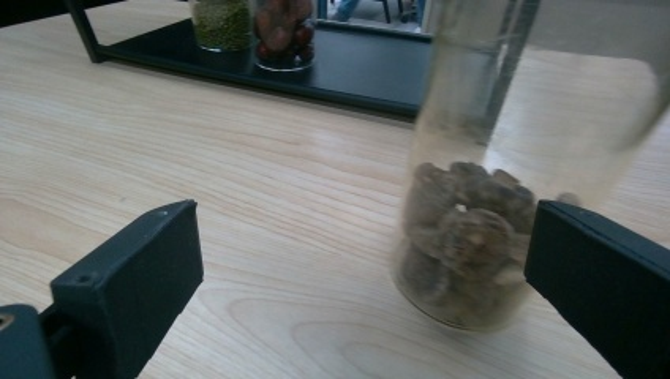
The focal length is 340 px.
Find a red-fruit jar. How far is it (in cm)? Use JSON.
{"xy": [282, 18], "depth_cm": 30.5}
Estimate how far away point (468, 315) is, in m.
0.14
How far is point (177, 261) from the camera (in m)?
0.08
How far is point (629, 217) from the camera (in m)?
0.20
